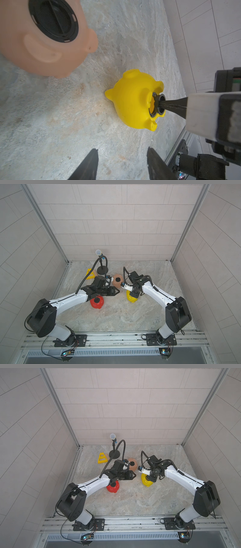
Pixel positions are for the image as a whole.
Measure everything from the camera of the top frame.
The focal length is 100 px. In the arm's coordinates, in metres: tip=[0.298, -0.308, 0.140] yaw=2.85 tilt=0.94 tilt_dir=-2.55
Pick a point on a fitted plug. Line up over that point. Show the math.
Fitted plug: pixel (53, 20)
Going straight down, the gripper lands at: (79, 135)
Gap right in the image ≈ -0.065 m
Gap up in the image ≈ 0.122 m
Image right, in the arm's axes = (cos(yaw), sin(yaw)) = (cos(2.85), sin(2.85)) = (-0.958, 0.287)
Image up, in the arm's axes = (-sin(yaw), cos(yaw)) = (-0.287, -0.958)
Move = gap right * image right + gap up * image up = -0.065 * (-0.958, 0.287) + 0.122 * (-0.287, -0.958) = (0.027, -0.136) m
Goal = tip + move = (0.298, -0.308) + (0.027, -0.136) = (0.325, -0.444) m
Distance to move = sqrt(0.027^2 + (-0.136)^2) = 0.139 m
Lined up before moving (within 0.02 m)? 0.139 >= 0.02, so no
